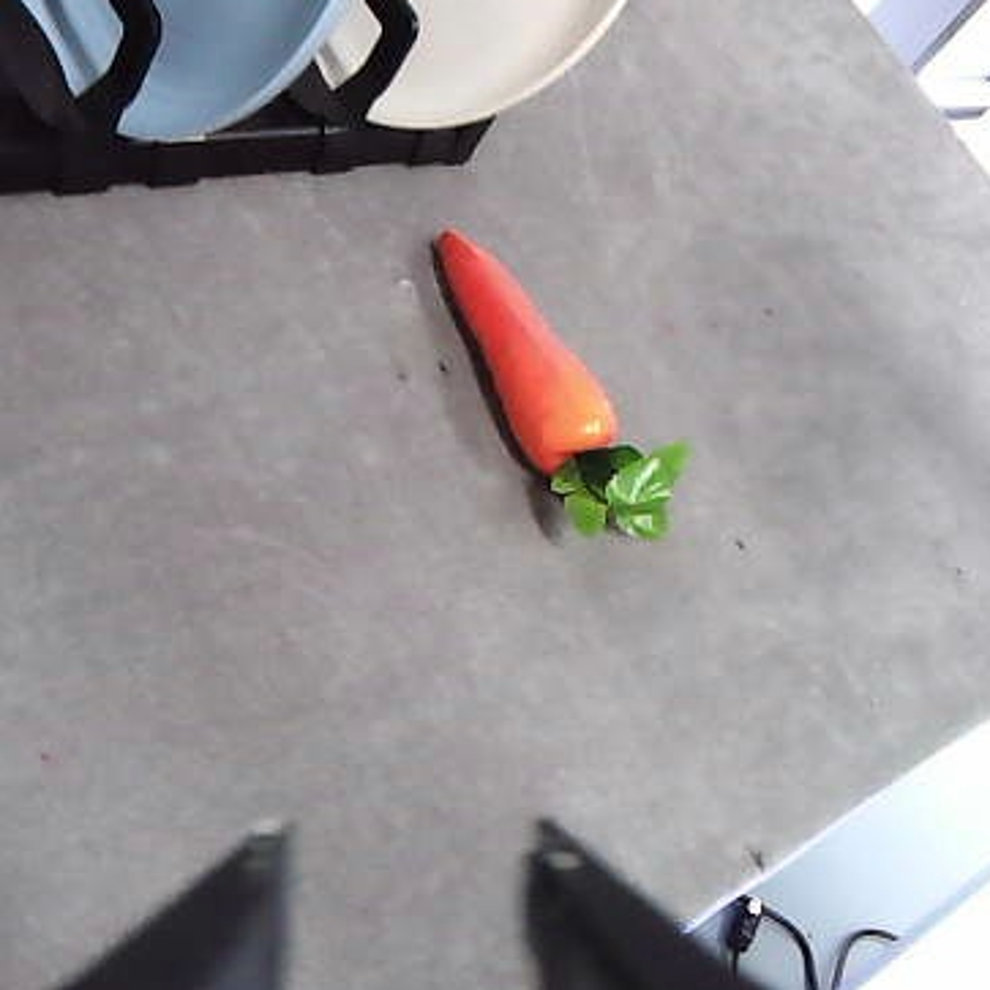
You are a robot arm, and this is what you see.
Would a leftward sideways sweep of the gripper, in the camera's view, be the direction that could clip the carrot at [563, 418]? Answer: no
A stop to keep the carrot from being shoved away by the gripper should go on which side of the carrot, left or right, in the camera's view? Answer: right
